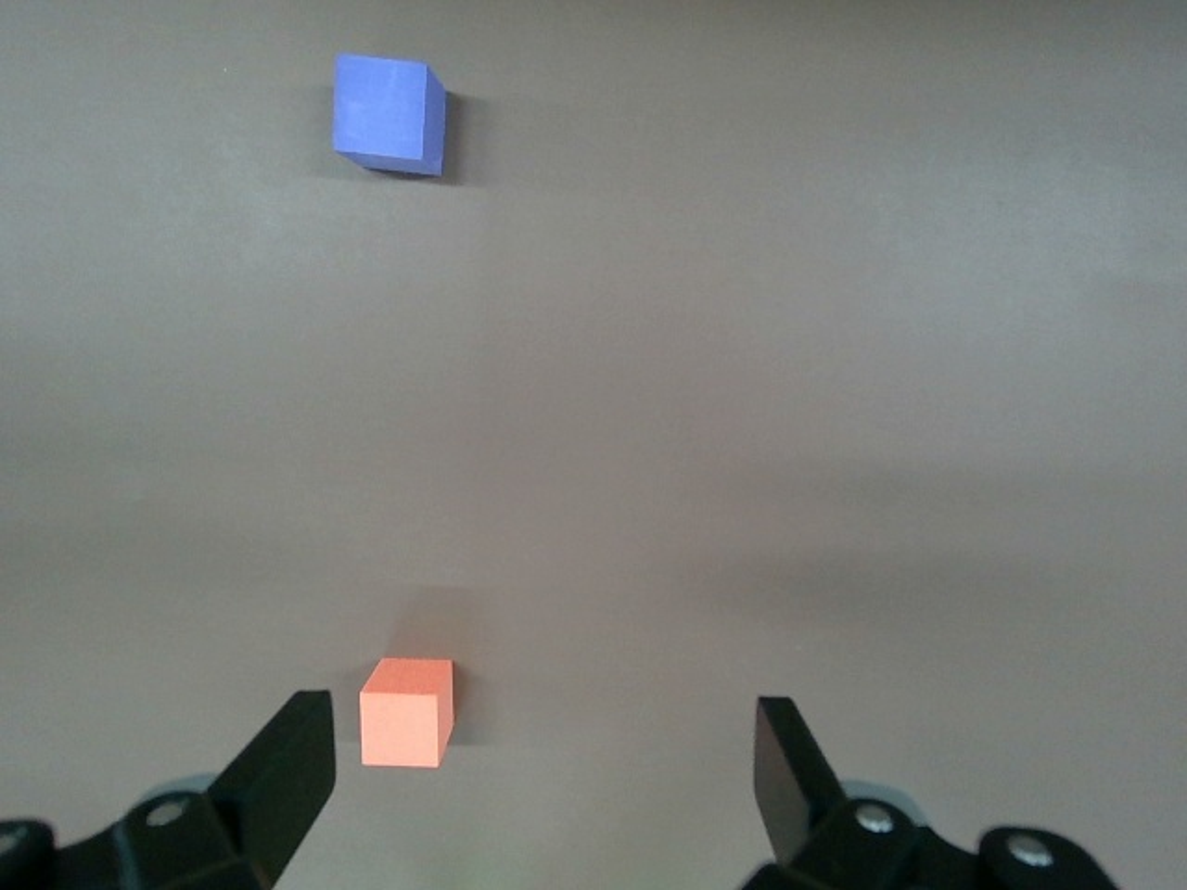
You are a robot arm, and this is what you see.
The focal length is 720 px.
Q1. Which is safer from a crop that removes the top part of the photo, the orange block located at column 405, row 699 or the blue block located at column 390, row 101?
A1. The orange block

Q2. After applying np.flipud to the image, which would appear higher, the orange block located at column 405, row 699 or the blue block located at column 390, row 101?
A2. The orange block

